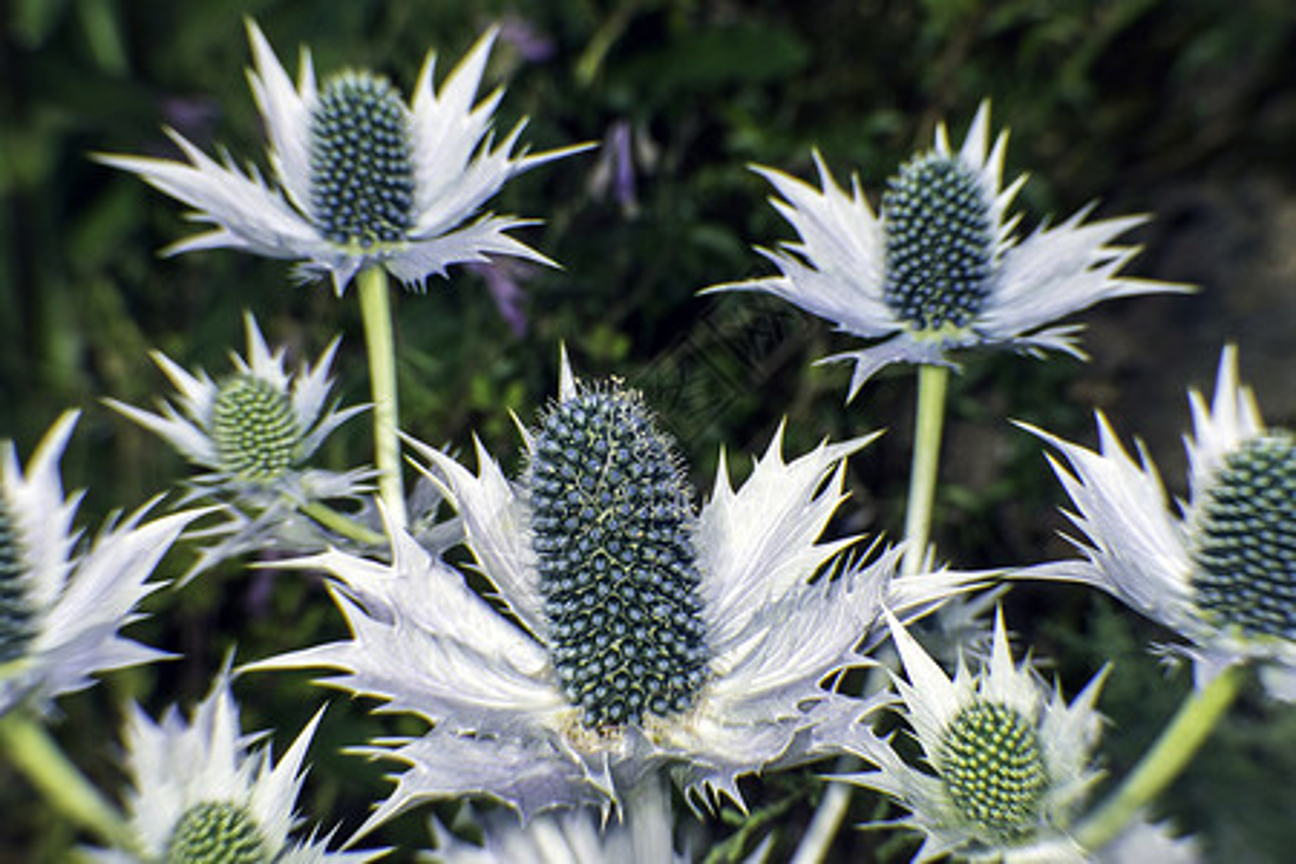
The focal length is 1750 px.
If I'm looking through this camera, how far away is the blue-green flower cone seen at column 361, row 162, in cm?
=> 33 cm.
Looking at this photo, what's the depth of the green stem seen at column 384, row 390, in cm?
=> 30 cm.
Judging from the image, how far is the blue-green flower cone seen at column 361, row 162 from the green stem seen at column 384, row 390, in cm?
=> 5 cm.
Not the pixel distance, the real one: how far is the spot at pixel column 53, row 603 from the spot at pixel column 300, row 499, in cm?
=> 4 cm.
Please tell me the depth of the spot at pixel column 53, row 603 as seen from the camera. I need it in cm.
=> 28 cm.
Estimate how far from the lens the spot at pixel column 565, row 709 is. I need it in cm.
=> 28 cm.
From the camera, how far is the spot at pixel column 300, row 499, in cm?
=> 30 cm.
